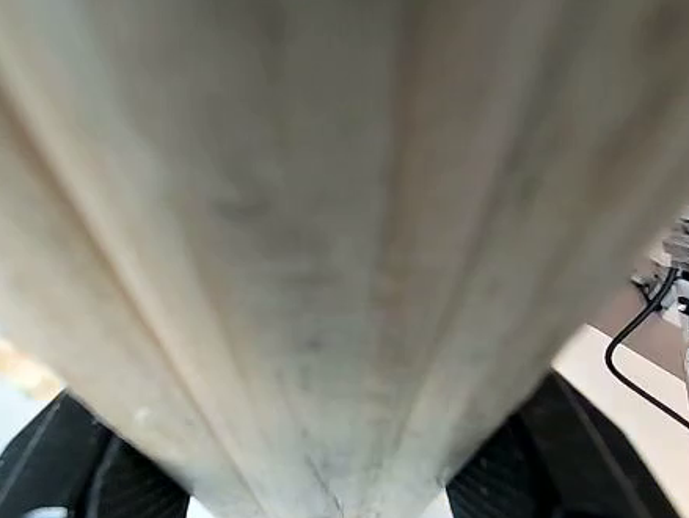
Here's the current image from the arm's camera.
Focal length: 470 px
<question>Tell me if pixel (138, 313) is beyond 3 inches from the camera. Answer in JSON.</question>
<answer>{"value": false}</answer>
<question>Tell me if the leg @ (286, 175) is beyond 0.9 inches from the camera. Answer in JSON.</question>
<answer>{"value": true}</answer>
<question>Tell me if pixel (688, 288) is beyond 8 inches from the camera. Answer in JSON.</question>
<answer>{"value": true}</answer>
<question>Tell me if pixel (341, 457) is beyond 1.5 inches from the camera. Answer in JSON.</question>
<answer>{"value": true}</answer>
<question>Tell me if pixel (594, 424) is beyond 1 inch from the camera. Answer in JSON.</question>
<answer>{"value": true}</answer>
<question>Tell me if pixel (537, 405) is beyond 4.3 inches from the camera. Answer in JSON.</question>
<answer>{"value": false}</answer>
